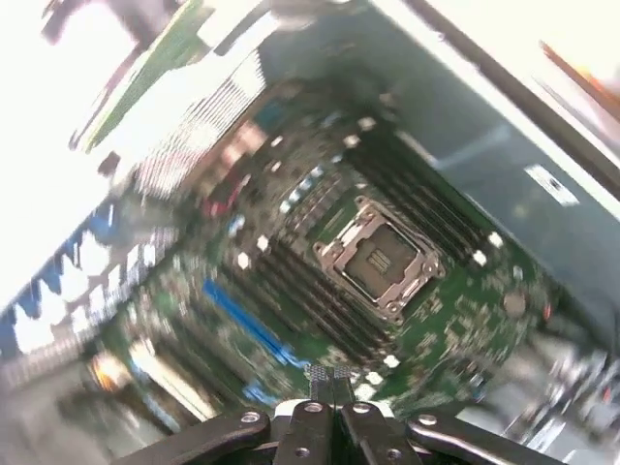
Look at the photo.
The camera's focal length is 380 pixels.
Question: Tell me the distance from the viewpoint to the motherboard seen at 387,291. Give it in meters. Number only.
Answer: 0.330

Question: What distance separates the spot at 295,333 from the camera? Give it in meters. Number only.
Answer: 0.333

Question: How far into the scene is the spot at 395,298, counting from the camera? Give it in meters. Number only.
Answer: 0.331

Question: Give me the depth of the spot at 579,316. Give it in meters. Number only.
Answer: 0.341

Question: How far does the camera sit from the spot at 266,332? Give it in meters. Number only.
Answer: 0.332

